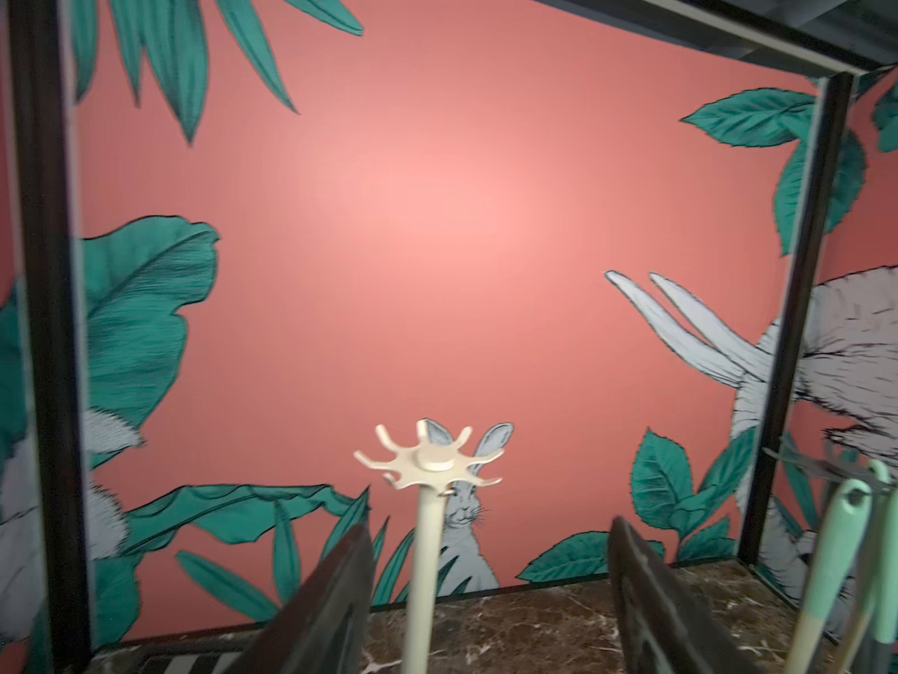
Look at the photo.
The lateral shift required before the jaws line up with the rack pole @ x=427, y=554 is 0.040m to the left.
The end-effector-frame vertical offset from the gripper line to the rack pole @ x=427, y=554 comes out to 0.157m down.
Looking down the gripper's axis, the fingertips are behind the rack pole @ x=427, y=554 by 0.101m.
